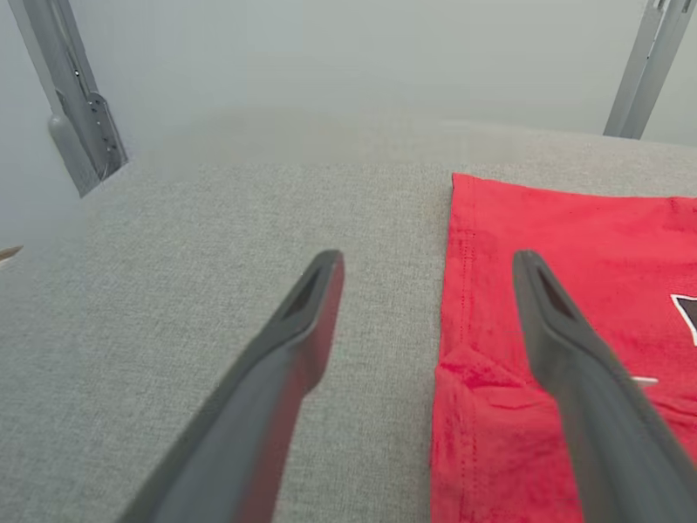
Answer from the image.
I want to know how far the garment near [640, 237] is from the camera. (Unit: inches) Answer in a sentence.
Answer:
From the lens, the garment near [640, 237] is about 11 inches away.
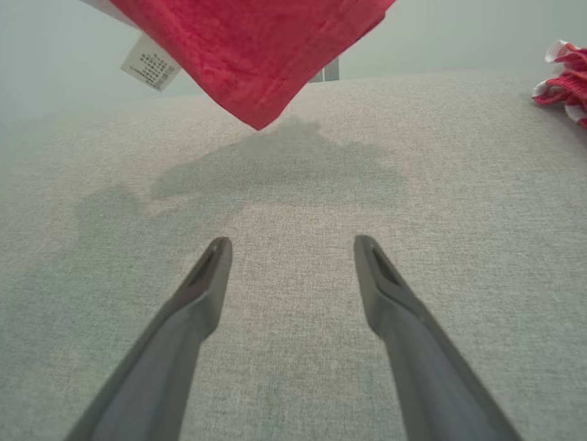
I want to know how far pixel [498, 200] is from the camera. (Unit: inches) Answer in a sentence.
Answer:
From the lens, pixel [498, 200] is about 8 inches away.
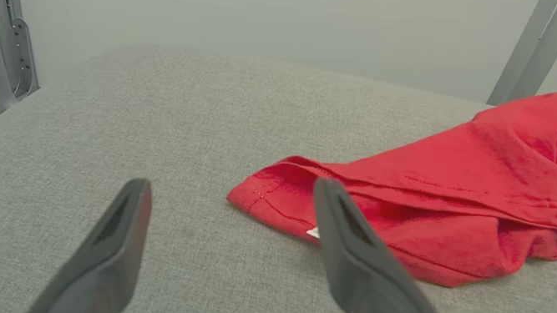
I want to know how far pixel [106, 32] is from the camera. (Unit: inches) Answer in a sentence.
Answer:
From the lens, pixel [106, 32] is about 32 inches away.
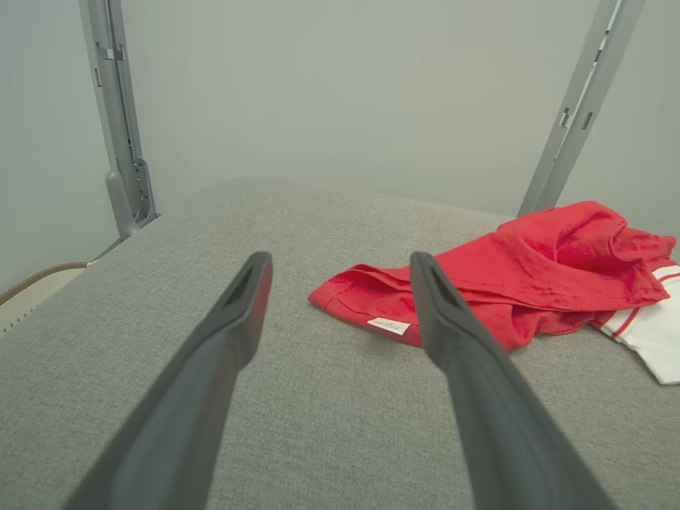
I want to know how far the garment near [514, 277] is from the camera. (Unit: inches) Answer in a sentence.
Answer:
From the lens, the garment near [514, 277] is about 12 inches away.
